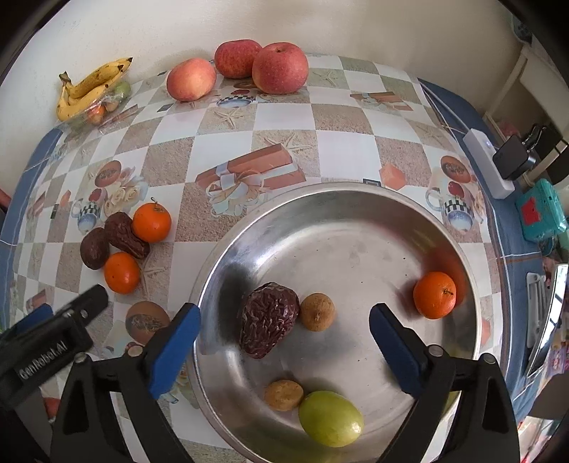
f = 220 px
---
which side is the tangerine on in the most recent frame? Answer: right
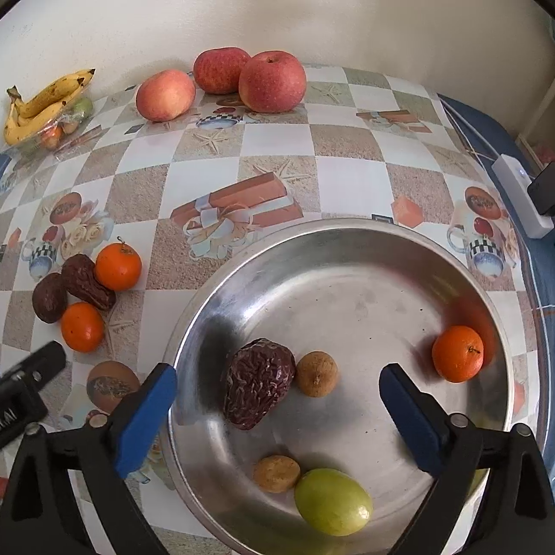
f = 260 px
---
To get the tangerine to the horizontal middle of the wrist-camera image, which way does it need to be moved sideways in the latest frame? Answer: left
